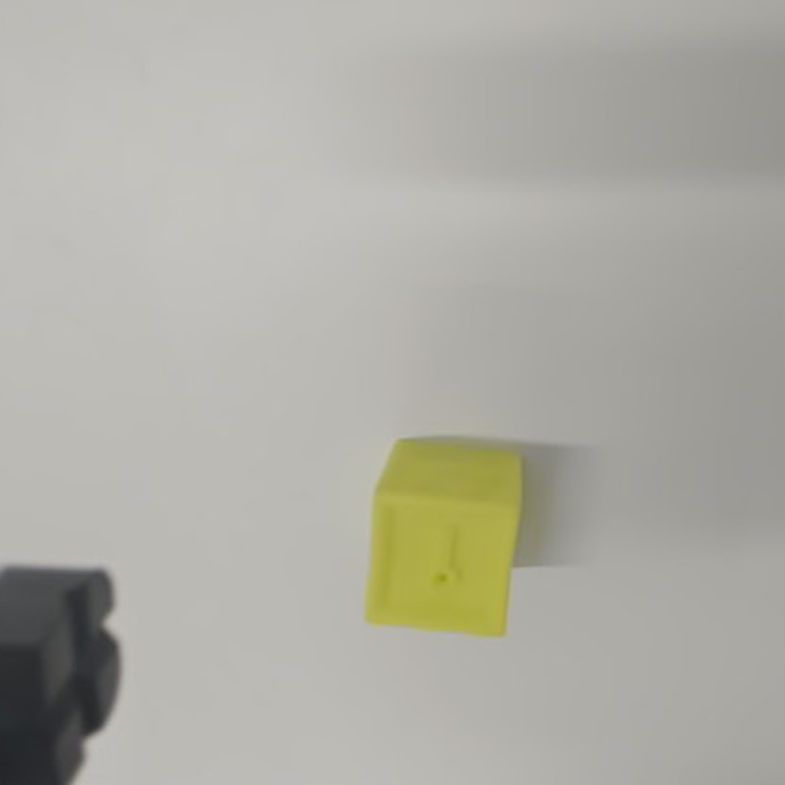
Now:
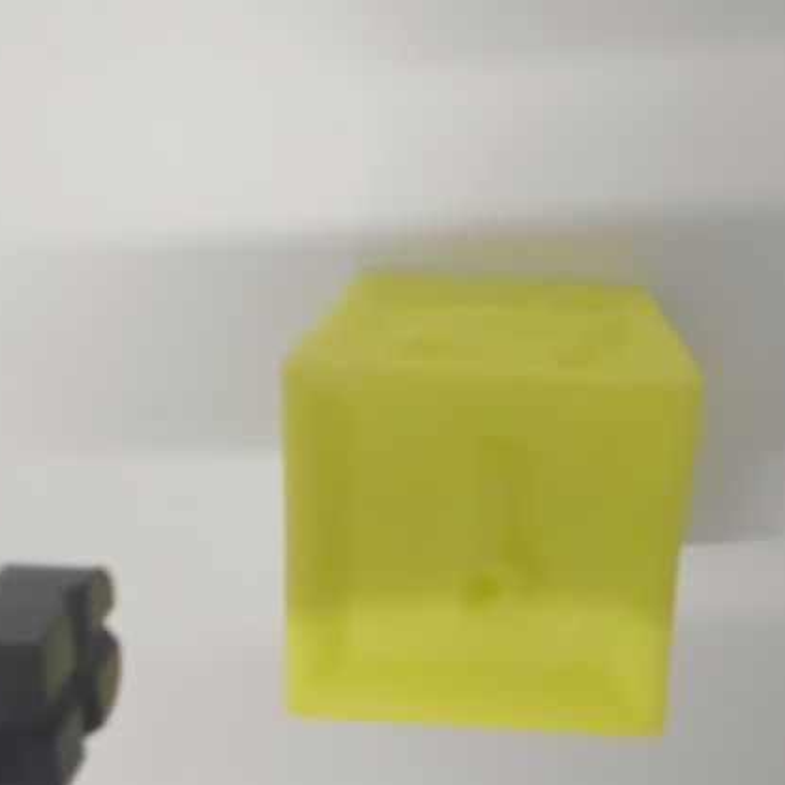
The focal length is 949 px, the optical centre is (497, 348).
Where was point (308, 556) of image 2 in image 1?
[379, 559]
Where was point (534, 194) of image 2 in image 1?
[475, 412]
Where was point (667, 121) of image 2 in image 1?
[530, 387]
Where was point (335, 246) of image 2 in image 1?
[390, 428]
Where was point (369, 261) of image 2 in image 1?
[404, 435]
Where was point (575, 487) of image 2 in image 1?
[476, 539]
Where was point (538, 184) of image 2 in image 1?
[476, 408]
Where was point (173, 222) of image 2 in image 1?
[323, 415]
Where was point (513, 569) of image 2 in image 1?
[453, 568]
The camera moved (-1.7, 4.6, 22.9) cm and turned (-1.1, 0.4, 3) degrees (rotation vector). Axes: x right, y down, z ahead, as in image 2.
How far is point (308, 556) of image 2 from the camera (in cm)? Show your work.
Match in image 1: (379, 559)
Lens distortion: small
Corrected for the turn = (379, 559) rotated by (1.1, -0.4, -3) degrees = (383, 546)
Disparity in x = 383 - 308 = 75 px
Pixels from centre = 383 - 497 = -114 px
Depth = (focal length * move right - pixels from centre * move ahead) / disparity = (949 * (-1.7) - (-114) * 22.9) / 75 = (-1613.3 - (-2610.6)) / 75 = 997.3 / 75 = 13.3 cm
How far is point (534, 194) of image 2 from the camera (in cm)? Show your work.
Match in image 1: (475, 412)
Lens distortion: small
Corrected for the turn = (475, 412) rotated by (1.1, -0.4, -3) degrees = (471, 395)
Disparity in y = 395 - 194 = 201 px
Pixels from centre = 395 - 348 = 47 px
Depth = (focal length * move down - pixels from centre * move ahead) / disparity = (949 * 4.6 - 47 * 22.9) / 201 = (4365.4 - 1076.3) / 201 = 3289.1 / 201 = 16.4 cm
